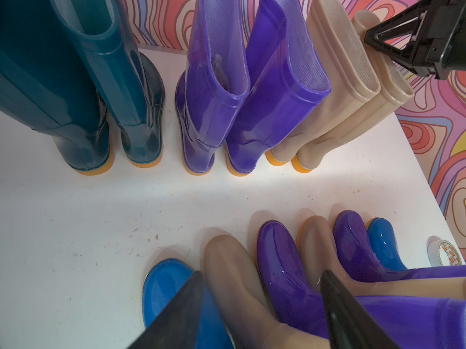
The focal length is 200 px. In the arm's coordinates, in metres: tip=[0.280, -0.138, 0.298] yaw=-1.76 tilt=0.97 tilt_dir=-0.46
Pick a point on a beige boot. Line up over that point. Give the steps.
Beige boot: pixel (229, 269)
Going straight down, the gripper lands at: (201, 275)
Offset right in the picture ~ 0.036 m
Offset up in the picture ~ 0.008 m
Picture right, in the arm's axes = (cos(yaw), sin(yaw)) = (cos(-1.76), sin(-1.76)) = (-0.188, -0.982)
Picture up, in the arm's axes = (-sin(yaw), cos(yaw)) = (0.982, -0.188)
Move = offset right * picture right + offset up * picture up = 0.036 * (-0.188, -0.982) + 0.008 * (0.982, -0.188) = (0.001, -0.037) m
Goal = tip + move = (0.280, -0.138) + (0.001, -0.037) = (0.281, -0.175) m
Length of the move = sqrt(0.001**2 + (-0.037)**2) = 0.037 m
Lined up to begin with (within 0.02 m)? 0.037 >= 0.02, so no
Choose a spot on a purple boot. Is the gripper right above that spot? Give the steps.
Purple boot: pixel (213, 84)
Going straight down, the gripper lands at: (201, 275)
Offset right in the picture ~ -0.035 m (as if seen from straight overhead; perspective puts the point's pixel right of the landing spot)
Offset up in the picture ~ 0.133 m
Picture right, in the arm's axes = (cos(yaw), sin(yaw)) = (cos(-1.76), sin(-1.76)) = (-0.188, -0.982)
Picture up, in the arm's axes = (-sin(yaw), cos(yaw)) = (0.982, -0.188)
Move = offset right * picture right + offset up * picture up = -0.035 * (-0.188, -0.982) + 0.133 * (0.982, -0.188) = (0.137, 0.009) m
Goal = tip + move = (0.280, -0.138) + (0.137, 0.009) = (0.417, -0.129) m
Length of the move = sqrt(0.137**2 + 0.009**2) = 0.137 m
Lined up (within 0.02 m)? 0.137 >= 0.02, so no
